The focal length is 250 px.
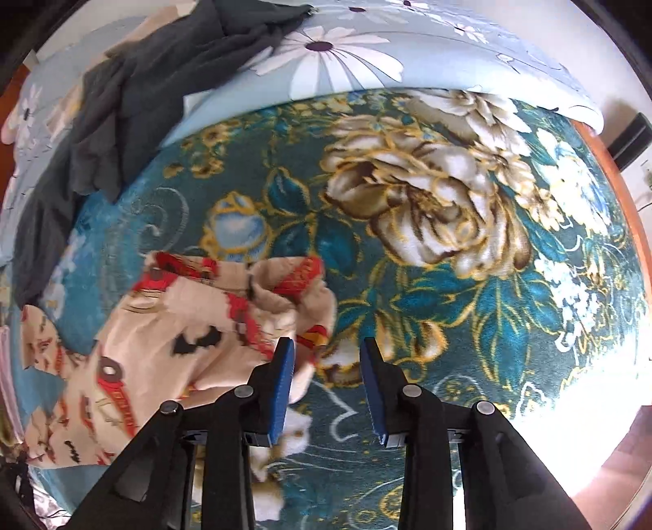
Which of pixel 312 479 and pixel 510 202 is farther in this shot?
pixel 510 202

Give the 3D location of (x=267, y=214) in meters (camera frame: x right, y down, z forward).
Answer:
(-0.053, -0.059, 0.220)

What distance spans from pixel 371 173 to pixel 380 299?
121mm

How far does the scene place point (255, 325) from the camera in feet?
0.565

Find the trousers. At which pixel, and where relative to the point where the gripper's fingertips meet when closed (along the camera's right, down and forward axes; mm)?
(228,309), offset (-73, -14, 48)

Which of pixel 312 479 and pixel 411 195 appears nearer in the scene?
pixel 312 479

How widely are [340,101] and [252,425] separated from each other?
0.332 meters

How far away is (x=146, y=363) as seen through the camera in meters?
0.152

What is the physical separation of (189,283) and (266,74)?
0.258 m

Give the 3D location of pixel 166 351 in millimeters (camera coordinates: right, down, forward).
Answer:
(-121, 55, 158)

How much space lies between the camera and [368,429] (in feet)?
0.547

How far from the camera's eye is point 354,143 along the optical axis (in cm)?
23.4

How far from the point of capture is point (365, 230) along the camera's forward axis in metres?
0.208

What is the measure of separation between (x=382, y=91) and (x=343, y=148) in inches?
5.24

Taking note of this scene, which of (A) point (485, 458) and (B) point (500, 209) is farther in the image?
(B) point (500, 209)

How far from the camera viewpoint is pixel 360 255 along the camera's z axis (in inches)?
8.03

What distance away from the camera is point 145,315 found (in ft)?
0.537

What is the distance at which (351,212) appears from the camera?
21.3 centimetres
